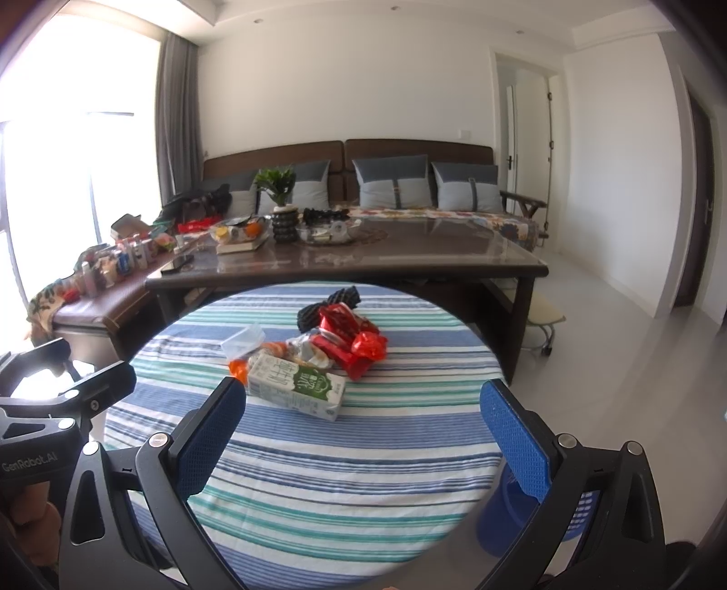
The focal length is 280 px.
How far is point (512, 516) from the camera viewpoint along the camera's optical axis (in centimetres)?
33.2

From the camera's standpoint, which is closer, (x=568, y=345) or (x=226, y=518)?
(x=226, y=518)

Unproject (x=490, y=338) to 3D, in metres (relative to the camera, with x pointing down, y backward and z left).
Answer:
(0.156, -1.034, -0.522)

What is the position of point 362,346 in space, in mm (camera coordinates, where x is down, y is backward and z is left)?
(61, -367, -3)

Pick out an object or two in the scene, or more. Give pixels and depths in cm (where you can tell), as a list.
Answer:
- blue bin (500, 527)
- carton (298, 386): 32.2 cm

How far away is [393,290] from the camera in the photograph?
0.670 meters

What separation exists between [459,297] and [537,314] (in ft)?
1.149

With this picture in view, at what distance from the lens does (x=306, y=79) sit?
6.012ft

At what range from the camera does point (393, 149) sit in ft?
6.721

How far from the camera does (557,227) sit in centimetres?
242.2

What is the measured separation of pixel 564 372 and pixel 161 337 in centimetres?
140.8

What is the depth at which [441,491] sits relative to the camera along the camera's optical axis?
22.9 centimetres

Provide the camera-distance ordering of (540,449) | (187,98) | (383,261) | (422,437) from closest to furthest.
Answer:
(540,449) < (422,437) < (383,261) < (187,98)

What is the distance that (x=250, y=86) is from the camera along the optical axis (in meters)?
1.825

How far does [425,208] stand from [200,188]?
6.373ft

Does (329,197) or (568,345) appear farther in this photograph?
(329,197)

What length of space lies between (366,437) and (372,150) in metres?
2.231

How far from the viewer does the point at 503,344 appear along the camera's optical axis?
3.004ft
